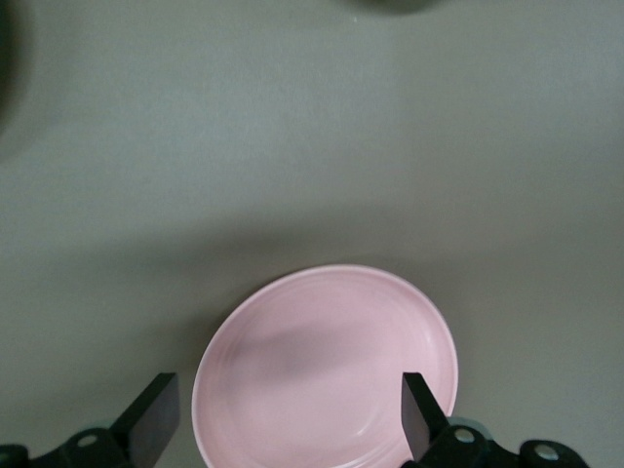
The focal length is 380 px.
Question: Estimate the extra distance from the camera to the surface at [182, 426] compared with the surface at [19, 72].
Answer: Roughly 0.055m

Question: Estimate the extra distance from the camera to the surface at [589, 429] compared with the surface at [378, 403].
Answer: Roughly 0.054m

Question: Estimate the extra distance from the camera to the surface at [129, 378] compared with the surface at [32, 106].
Answer: Roughly 0.037m

Question: Please tell me the depth of the surface at [94, 412] as seen from the camera.
Answer: Roughly 0.264m

Question: Give an estimate of the distance between the surface at [589, 429] and the surface at [19, 72].
Answer: Roughly 0.539m

Question: How much distance lies between the surface at [94, 412] and the surface at [32, 106], point to point?
Answer: Roughly 0.207m

